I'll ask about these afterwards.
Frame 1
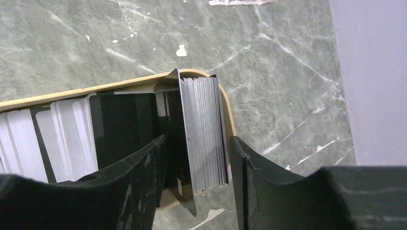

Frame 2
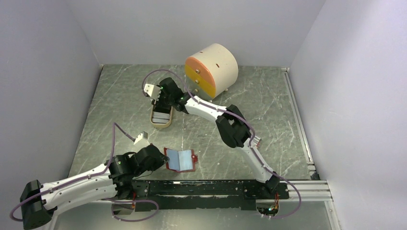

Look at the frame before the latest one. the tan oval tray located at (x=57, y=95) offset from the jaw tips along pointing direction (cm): 1.3
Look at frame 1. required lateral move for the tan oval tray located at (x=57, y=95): left
